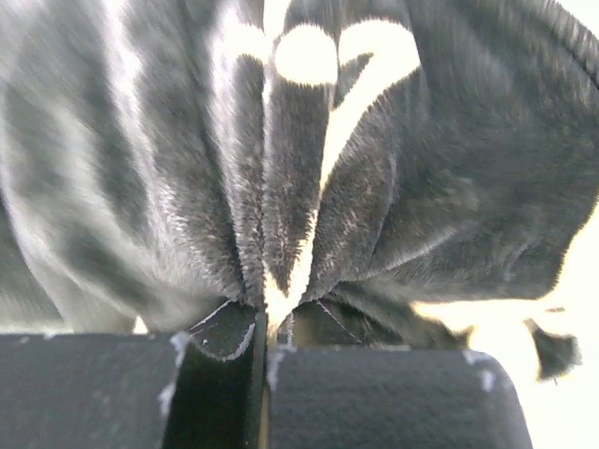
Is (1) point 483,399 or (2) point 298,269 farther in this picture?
(2) point 298,269

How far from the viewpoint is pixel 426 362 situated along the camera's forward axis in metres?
0.033

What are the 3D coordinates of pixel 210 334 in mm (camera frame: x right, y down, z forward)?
(-18, 22, 80)

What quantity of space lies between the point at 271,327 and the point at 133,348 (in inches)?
2.14

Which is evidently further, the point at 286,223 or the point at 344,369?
the point at 286,223

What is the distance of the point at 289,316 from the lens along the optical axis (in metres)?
0.092

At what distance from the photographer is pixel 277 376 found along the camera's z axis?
0.032 m

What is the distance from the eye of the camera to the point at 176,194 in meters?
0.108

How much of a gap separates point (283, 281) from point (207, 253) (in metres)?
0.022

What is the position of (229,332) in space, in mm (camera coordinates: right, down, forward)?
(-14, 22, 82)

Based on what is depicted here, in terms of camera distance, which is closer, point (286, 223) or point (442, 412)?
point (442, 412)

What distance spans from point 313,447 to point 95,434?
0.016 metres

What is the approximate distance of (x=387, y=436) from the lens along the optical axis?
0.096 feet

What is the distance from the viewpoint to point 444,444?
0.095 feet

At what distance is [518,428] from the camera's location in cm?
3.0

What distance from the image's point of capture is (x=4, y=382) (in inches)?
1.24

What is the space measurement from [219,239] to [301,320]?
0.108 feet
